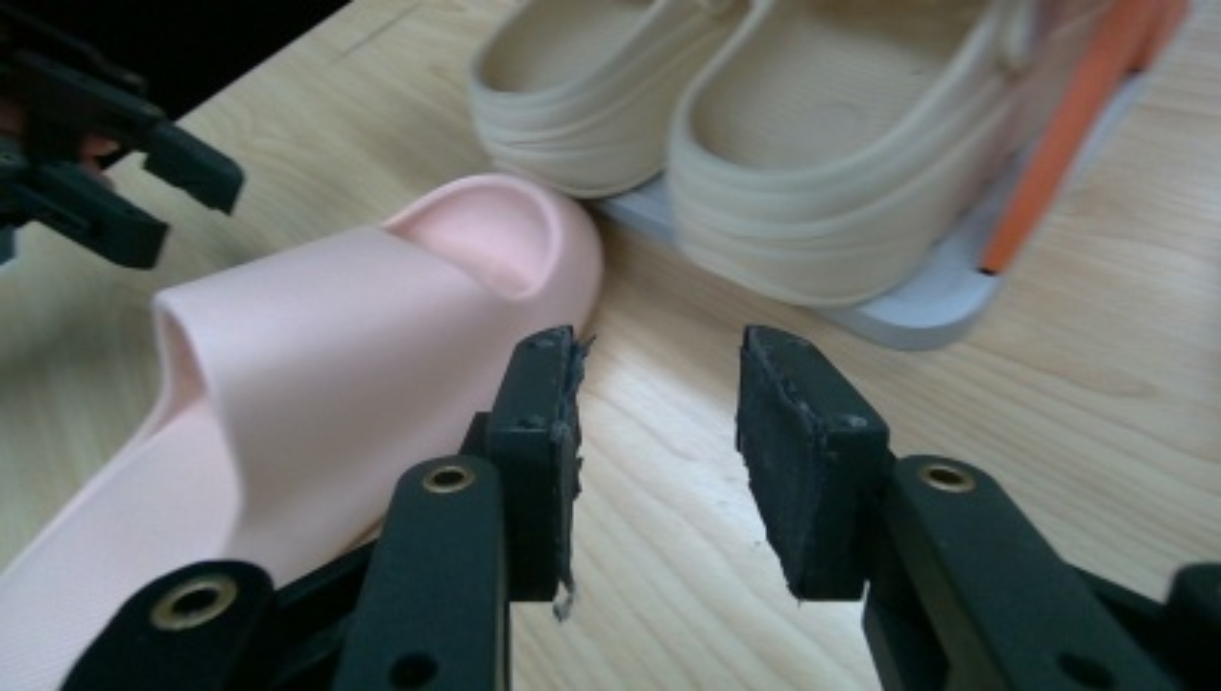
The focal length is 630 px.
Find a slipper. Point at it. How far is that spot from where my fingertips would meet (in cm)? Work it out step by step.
Where the fingertips would meet: pixel (658, 381), depth ~ 11.2 cm
Slipper: pixel (338, 346), depth ~ 17.1 cm
Ahead = object depth - fingertip depth = 17.1 - 11.2 = 5.9 cm
Right of the fingertips ~ -8.3 cm
Down from the fingertips ~ -0.6 cm
Straight-line distance = sqrt(ahead**2 + right**2 + down**2) = sqrt(5.9**2 + (-8.3)**2 + (-0.6)**2) = 10.2 cm
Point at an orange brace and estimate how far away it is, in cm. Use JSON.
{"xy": [1121, 35], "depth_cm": 15.6}
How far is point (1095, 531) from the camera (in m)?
0.157
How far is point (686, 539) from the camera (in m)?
0.183
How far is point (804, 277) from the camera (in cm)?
18.2
